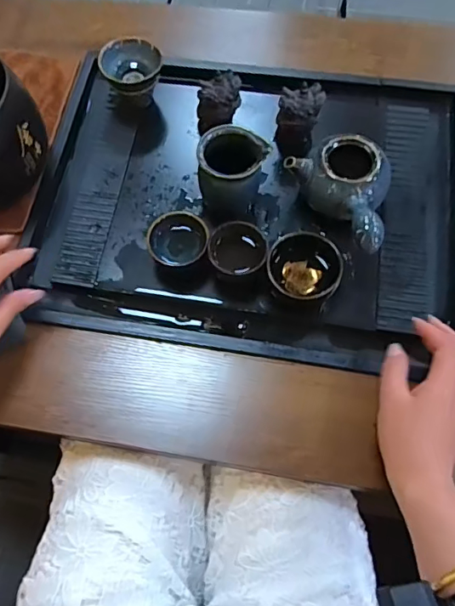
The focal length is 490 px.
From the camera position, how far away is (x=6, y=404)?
0.463 meters

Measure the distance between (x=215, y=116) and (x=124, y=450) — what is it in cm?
39.7

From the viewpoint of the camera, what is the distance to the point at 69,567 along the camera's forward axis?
0.445m

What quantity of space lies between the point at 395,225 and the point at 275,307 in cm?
16.5

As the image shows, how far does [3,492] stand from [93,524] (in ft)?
1.924

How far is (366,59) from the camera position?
0.667m

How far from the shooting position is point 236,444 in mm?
471

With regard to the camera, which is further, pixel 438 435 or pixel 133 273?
pixel 133 273

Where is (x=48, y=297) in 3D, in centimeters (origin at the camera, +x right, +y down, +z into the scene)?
(-19.6, -0.6, 52.7)

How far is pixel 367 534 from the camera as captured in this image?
1.656 feet

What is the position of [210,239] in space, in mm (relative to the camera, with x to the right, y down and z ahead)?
(-18, -65, 502)

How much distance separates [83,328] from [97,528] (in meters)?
0.194

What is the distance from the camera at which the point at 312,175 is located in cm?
52.6

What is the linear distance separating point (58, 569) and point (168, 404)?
185 millimetres

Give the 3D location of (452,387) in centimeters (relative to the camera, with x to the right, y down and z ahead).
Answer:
(18.2, 7.0, 40.8)

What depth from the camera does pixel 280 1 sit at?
1572 millimetres

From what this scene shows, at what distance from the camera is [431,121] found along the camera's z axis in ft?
2.066

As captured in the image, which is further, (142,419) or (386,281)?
(386,281)

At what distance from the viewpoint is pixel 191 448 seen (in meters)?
0.469

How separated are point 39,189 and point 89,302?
0.152 meters

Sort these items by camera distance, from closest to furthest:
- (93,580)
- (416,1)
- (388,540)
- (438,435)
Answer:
(438,435)
(93,580)
(388,540)
(416,1)

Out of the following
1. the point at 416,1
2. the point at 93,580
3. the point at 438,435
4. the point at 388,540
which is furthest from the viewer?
the point at 416,1
